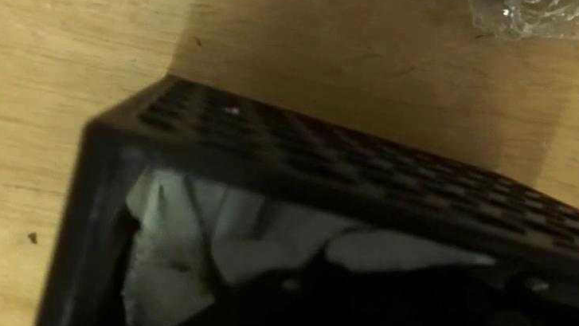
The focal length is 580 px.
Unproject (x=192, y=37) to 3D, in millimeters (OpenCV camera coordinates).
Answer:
(-35, -45, 207)

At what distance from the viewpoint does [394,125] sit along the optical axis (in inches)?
8.72

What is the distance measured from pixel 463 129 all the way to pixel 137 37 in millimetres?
126

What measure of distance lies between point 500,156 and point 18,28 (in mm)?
183

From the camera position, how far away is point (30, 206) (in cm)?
21.2

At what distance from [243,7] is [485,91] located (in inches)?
3.77

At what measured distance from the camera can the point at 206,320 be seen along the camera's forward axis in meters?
0.107

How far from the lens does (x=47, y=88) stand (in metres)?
0.204

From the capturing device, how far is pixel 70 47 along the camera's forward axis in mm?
203

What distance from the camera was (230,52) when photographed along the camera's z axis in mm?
209

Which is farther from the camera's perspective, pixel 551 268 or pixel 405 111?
pixel 405 111

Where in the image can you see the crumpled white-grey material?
(249, 237)

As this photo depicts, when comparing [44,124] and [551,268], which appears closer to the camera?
[551,268]

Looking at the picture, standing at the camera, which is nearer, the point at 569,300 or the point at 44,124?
the point at 569,300

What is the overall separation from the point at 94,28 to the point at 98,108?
0.028 meters

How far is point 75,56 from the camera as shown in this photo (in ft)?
0.667

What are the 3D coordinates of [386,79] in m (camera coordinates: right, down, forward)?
(0.036, -0.031, 0.218)

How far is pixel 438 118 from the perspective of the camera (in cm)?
22.3
